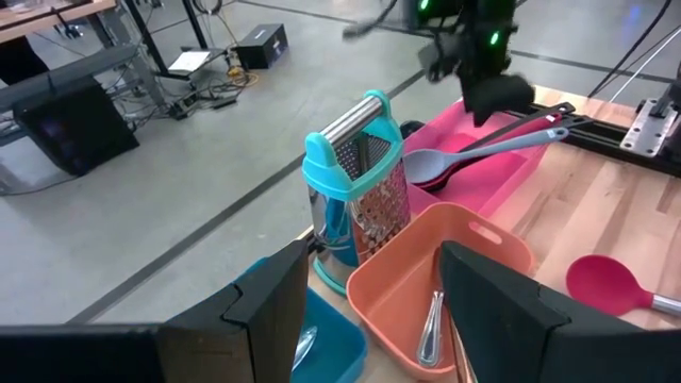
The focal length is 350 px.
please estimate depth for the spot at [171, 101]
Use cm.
278.1
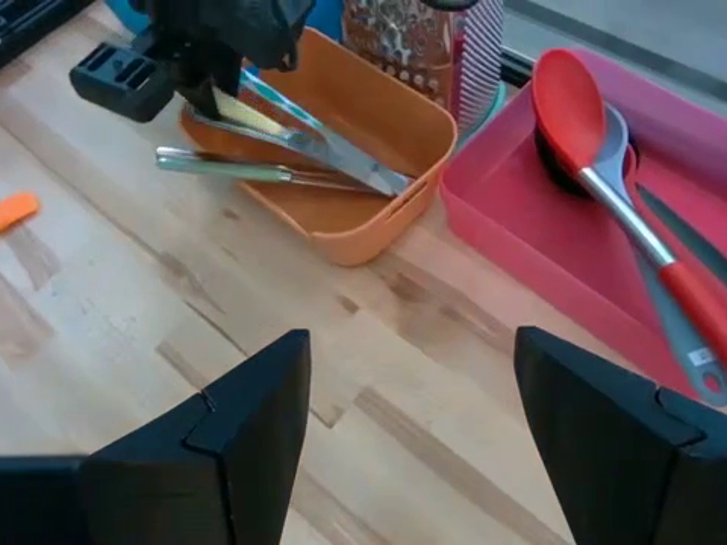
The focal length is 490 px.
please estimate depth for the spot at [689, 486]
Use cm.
5.7
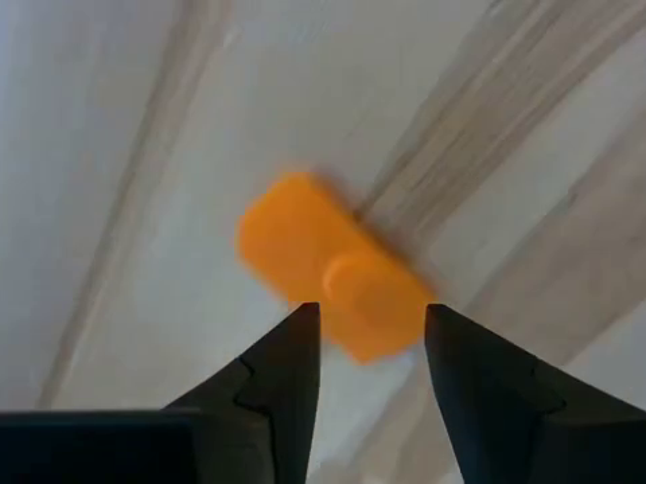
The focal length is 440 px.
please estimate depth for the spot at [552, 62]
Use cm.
9.4
